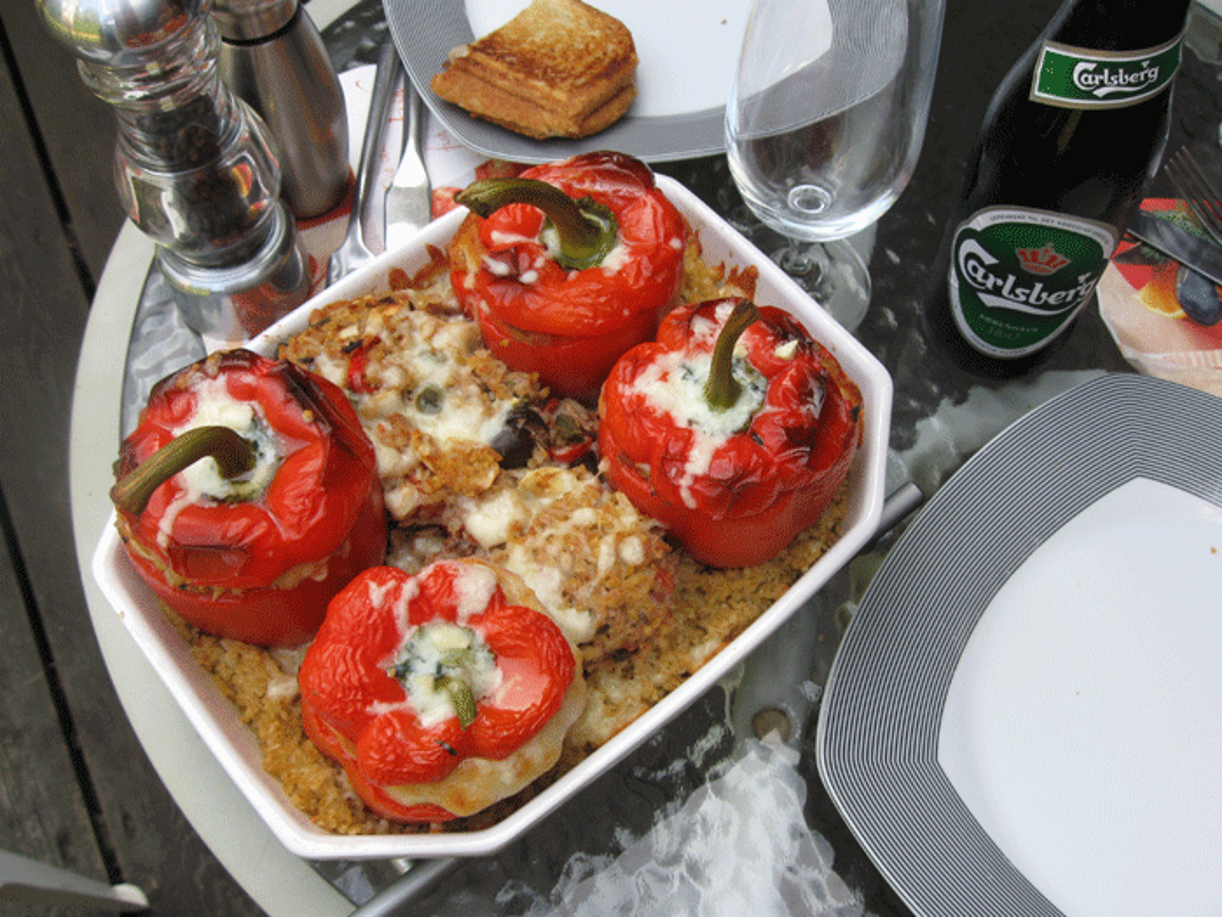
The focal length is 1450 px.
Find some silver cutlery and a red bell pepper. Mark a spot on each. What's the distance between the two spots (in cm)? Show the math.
Silver cutlery: at (367, 166), depth: about 65.2 cm
Red bell pepper: at (248, 496), depth: about 45.5 cm
Offset across the image: about 14.3 cm
Depth offset = 65.2 - 45.5 = 19.7 cm
Distance = sqrt(offset across the image^2 + depth offset^2) = sqrt(14.3^2 + 19.7^2) = 24.3 cm
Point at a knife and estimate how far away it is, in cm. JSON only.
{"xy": [409, 179], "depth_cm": 64.2}
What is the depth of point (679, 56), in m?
0.681
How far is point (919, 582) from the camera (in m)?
0.539
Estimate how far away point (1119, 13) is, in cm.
52.0
